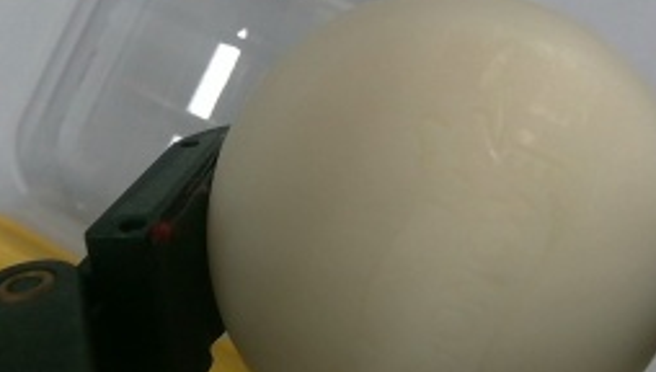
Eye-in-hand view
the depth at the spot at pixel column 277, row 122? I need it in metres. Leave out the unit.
0.073
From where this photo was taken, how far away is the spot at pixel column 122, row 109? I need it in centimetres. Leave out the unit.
17.3
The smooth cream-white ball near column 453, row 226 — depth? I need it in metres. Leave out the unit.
0.066
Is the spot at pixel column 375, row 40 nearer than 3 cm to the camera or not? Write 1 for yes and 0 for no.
0
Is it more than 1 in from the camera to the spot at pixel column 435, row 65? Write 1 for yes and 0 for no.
1
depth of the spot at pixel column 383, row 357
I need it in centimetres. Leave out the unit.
7.0
